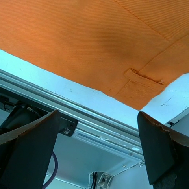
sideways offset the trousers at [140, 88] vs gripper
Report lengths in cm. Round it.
right by 5 cm
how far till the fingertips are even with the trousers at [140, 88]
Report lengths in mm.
about 51 mm
